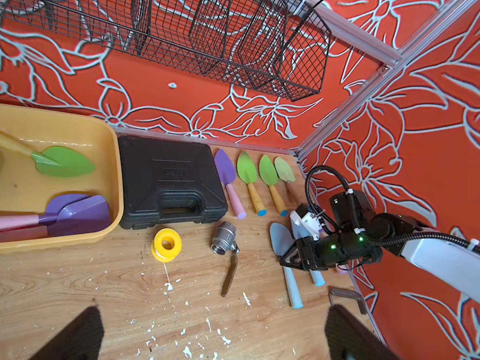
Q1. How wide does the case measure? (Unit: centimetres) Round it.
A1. 22

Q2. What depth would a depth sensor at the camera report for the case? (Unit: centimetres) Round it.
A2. 51

